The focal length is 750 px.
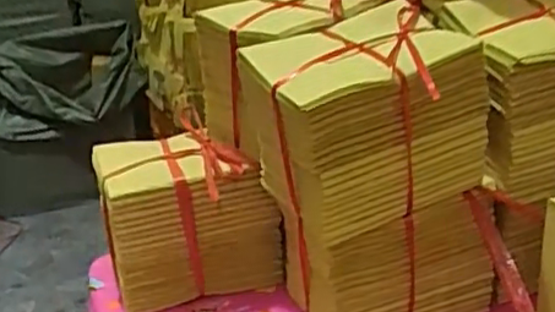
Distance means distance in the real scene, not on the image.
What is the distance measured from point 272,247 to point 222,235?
2.02 inches

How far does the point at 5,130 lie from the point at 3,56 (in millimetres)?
239

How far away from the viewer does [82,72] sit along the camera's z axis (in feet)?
8.483

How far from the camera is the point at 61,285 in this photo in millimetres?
2015

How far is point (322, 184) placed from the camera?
56.8 centimetres

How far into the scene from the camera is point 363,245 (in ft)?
1.980

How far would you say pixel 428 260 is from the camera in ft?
2.120

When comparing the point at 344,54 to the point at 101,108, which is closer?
the point at 344,54

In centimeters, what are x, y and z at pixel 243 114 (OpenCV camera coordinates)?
(-3.1, -3.7, 67.5)

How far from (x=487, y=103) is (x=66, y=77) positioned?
2.243m

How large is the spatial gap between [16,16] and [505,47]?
7.423ft

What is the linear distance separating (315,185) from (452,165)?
0.120 meters

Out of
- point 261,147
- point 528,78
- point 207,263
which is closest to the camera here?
point 528,78

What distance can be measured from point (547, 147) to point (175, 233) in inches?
13.35

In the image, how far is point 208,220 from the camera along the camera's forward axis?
0.711 meters

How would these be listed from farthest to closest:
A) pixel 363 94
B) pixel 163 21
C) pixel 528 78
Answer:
pixel 163 21, pixel 528 78, pixel 363 94

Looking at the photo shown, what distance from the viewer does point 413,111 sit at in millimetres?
560

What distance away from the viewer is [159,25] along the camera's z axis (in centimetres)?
221.7

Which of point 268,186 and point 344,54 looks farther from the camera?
point 268,186

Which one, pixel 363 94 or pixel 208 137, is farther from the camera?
pixel 208 137

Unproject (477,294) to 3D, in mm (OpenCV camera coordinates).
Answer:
(180, 125, 668)

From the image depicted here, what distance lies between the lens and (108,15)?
8.079 ft

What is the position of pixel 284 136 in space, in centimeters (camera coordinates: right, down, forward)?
(0.6, -1.5, 57.9)
